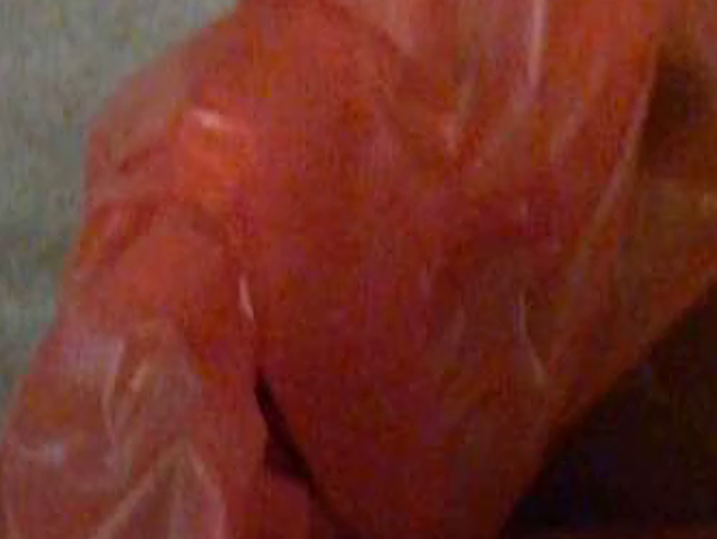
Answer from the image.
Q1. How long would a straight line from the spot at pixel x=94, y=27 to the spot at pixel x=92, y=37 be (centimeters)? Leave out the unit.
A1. 0.7

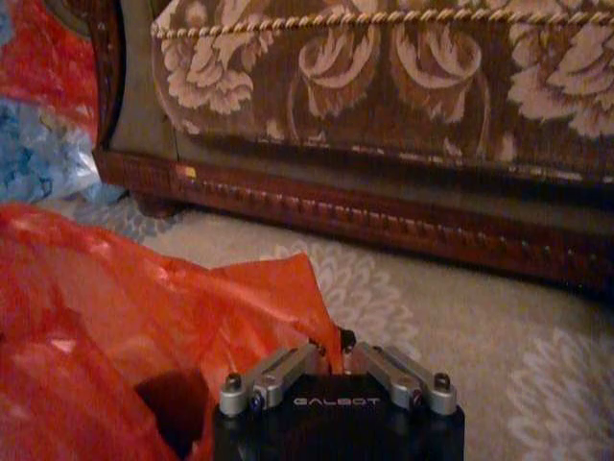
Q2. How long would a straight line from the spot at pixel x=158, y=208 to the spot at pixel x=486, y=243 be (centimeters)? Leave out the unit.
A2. 86.8

